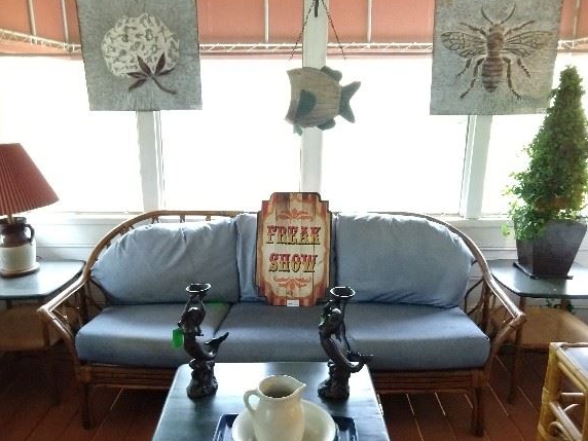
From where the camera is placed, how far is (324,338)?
4.89ft

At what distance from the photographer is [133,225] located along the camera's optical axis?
2655 millimetres

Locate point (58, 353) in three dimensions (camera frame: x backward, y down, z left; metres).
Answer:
(-2.67, 0.73, 1.30)

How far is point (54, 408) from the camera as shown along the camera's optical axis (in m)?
2.26

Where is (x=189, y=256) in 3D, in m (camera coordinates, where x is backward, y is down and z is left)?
(-2.37, 0.18, 0.51)

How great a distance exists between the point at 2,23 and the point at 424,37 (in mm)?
2231

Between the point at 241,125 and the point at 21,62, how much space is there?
1.25m

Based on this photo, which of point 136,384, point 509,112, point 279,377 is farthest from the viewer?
point 509,112

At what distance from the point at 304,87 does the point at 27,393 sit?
2.03m

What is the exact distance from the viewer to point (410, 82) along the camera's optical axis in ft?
8.69

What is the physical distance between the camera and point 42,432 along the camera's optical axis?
82.4 inches

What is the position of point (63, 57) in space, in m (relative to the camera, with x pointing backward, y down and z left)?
(-2.63, -0.88, 1.24)

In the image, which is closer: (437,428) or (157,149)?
(437,428)

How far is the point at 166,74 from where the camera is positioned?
2.52 m

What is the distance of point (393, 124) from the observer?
2.73 metres

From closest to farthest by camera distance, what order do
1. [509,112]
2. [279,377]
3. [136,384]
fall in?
[279,377] < [136,384] < [509,112]

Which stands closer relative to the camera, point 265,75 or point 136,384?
point 136,384

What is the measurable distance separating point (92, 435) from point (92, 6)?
6.65 feet

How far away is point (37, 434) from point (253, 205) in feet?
4.99

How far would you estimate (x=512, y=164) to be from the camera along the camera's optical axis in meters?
2.70

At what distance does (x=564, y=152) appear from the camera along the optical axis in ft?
7.42

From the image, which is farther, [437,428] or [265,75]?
[265,75]

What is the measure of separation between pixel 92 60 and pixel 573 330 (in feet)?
8.89
